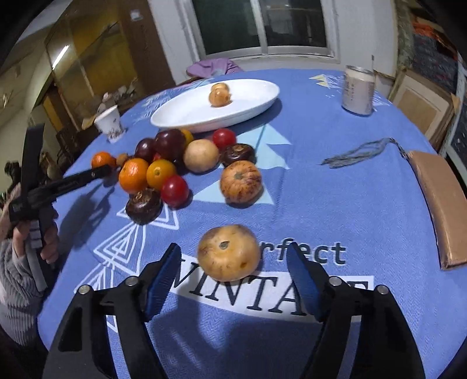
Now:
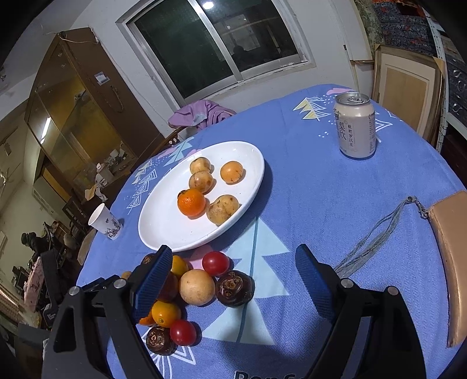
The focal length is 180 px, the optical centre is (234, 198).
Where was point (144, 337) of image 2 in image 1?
[122, 211]
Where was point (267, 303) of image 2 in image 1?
[267, 172]
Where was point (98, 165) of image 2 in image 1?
[106, 94]
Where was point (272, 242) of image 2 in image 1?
[276, 137]
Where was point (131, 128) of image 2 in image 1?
[148, 67]
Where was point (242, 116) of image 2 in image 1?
[261, 72]
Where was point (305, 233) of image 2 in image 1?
[305, 137]
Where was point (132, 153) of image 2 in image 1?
[143, 89]
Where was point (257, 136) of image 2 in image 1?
hidden
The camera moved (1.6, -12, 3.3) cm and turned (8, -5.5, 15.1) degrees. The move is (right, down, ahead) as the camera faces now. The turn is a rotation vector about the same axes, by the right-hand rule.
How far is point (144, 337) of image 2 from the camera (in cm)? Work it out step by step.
In image 1: (122, 211)
Lens distortion: too large to triangulate
Depth by eye ~ 17.7 cm
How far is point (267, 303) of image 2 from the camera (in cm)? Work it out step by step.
In image 1: (267, 172)
Lens distortion: too large to triangulate
Depth by eye ~ 15.9 cm
